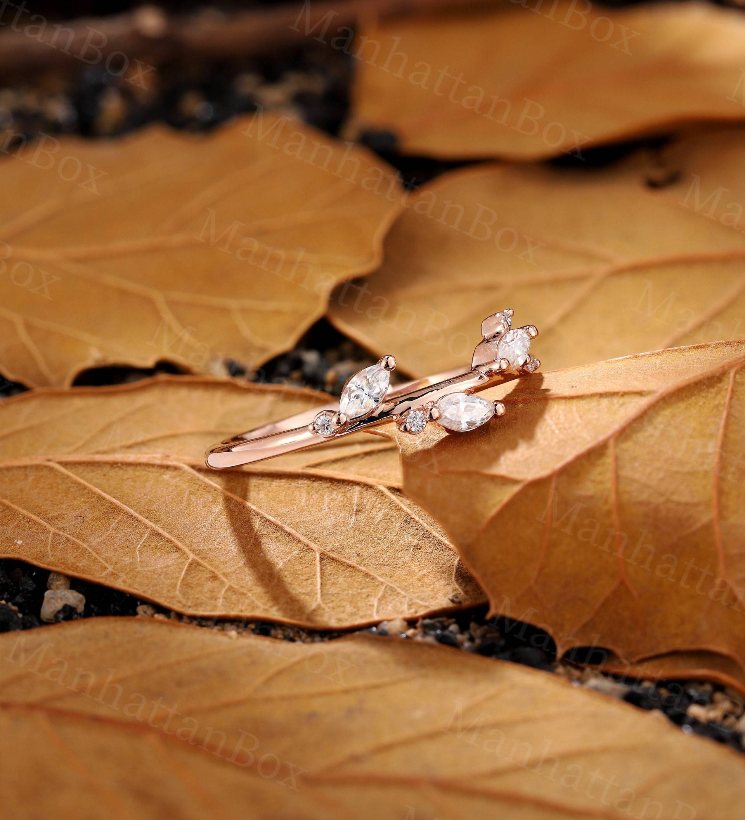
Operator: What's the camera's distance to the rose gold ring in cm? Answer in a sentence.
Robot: In camera coordinates, the rose gold ring has a depth of 7.3 centimeters.
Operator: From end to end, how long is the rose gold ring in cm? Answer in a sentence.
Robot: The actual length of the rose gold ring is close to 2.1 centimeters.
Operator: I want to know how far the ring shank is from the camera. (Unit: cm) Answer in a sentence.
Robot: From the lens, the ring shank is about 7.3 centimeters away.
